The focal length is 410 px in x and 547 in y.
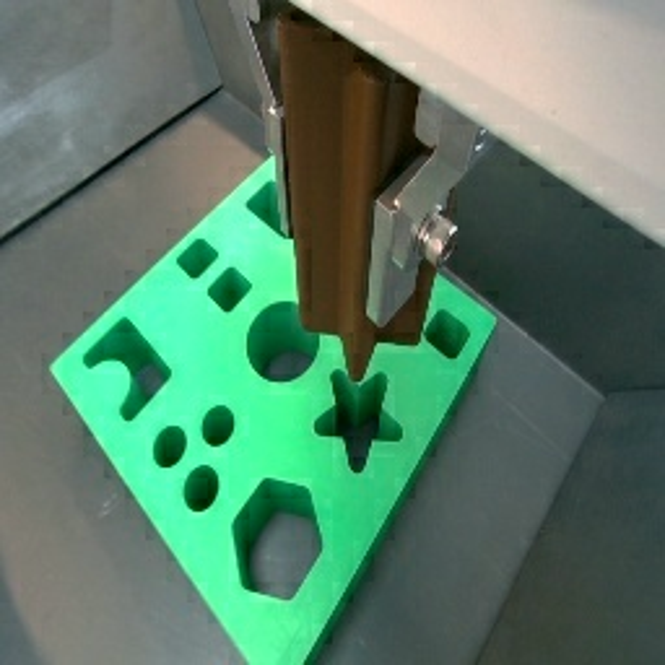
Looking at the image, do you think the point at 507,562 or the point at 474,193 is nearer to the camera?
the point at 507,562

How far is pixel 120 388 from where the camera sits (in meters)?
0.28

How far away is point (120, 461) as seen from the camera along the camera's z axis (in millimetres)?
253

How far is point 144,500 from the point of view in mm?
242

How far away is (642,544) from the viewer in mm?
225

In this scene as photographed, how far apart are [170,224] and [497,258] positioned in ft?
1.03

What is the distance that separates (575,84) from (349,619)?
255 millimetres

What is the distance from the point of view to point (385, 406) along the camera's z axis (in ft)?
0.87

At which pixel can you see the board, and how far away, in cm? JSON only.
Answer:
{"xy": [157, 364], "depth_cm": 31.1}

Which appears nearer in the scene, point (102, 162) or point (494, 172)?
point (494, 172)

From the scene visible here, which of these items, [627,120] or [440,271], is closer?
[627,120]

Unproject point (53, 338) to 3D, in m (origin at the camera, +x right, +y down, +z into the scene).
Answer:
(-0.241, 0.005, 0.356)

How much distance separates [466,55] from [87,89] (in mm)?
500

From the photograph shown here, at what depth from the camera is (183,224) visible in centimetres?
41.4

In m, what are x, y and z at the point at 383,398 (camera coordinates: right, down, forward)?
(0.041, 0.035, 0.285)

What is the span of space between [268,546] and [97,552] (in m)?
0.12

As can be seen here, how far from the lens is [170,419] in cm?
26.5

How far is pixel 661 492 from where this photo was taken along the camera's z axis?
0.24 m
